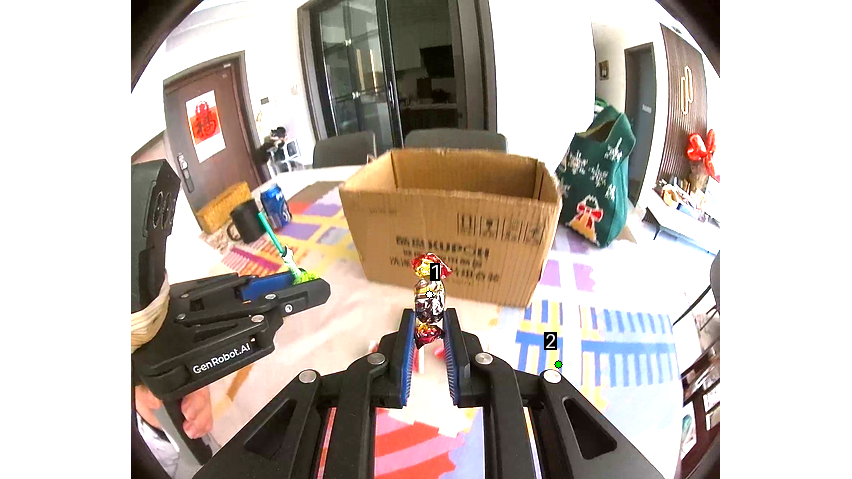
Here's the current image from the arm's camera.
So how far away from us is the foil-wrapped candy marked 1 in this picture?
0.117 m

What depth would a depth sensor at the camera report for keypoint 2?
0.202 m

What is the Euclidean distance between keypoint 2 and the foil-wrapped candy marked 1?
0.197 m

